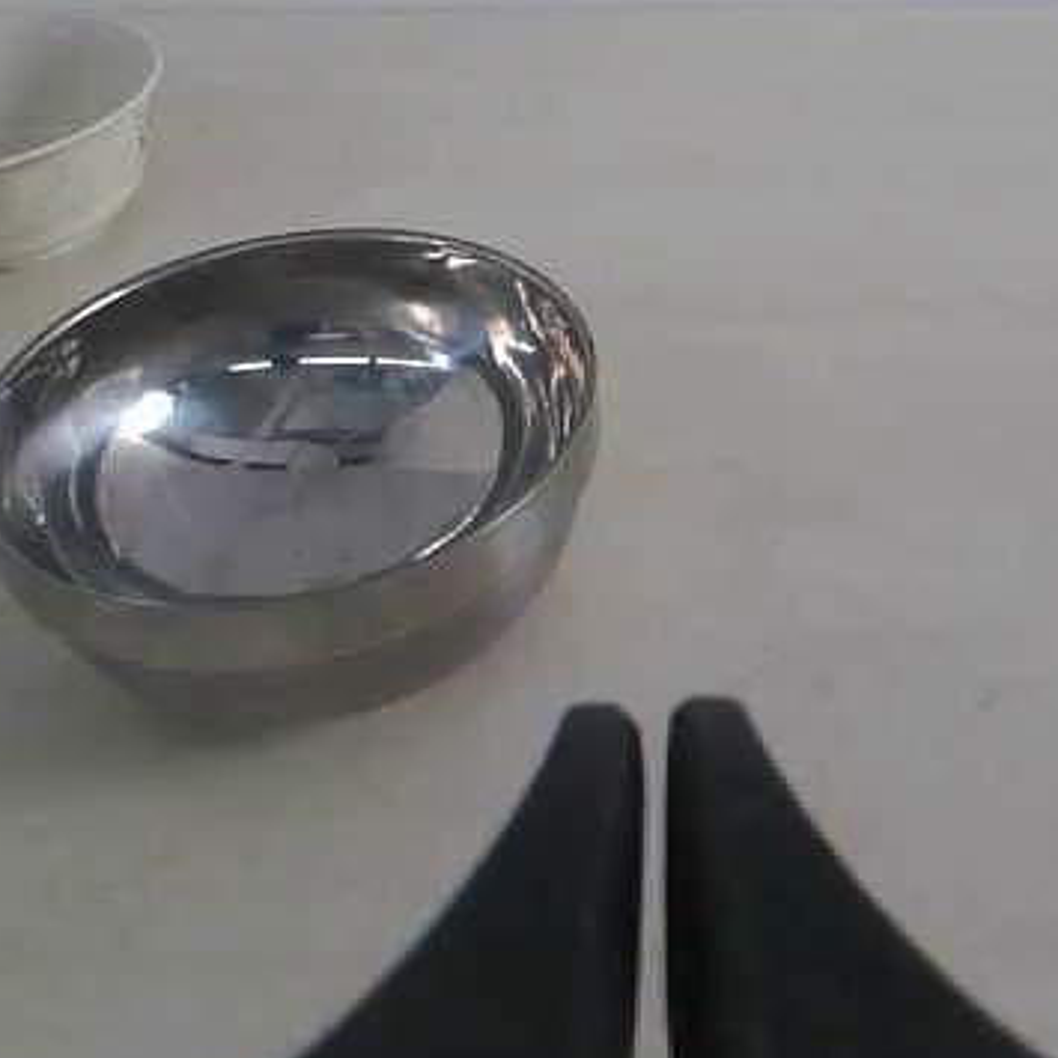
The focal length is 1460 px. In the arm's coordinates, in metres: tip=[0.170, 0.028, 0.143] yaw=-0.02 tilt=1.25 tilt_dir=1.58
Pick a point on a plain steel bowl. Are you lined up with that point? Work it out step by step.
Plain steel bowl: pixel (284, 460)
Spot straight below the gripper: below the image
Error right in the image ~ -0.107 m
Error up in the image ~ 0.223 m
Image right, in the arm's axes = (cos(yaw), sin(yaw)) = (cos(-0.02), sin(-0.02)) = (1.000, -0.020)
Image up, in the arm's axes = (-sin(yaw), cos(yaw)) = (0.020, 1.000)
Move = error right * image right + error up * image up = -0.107 * (1.000, -0.020) + 0.223 * (0.020, 1.000) = (-0.103, 0.225) m
New position = tip + move = (0.170, 0.028) + (-0.103, 0.225) = (0.067, 0.253) m
Distance to move = sqrt((-0.103)**2 + 0.225**2) = 0.247 m
Lined up (within 0.02 m)? 0.247 >= 0.02, so no
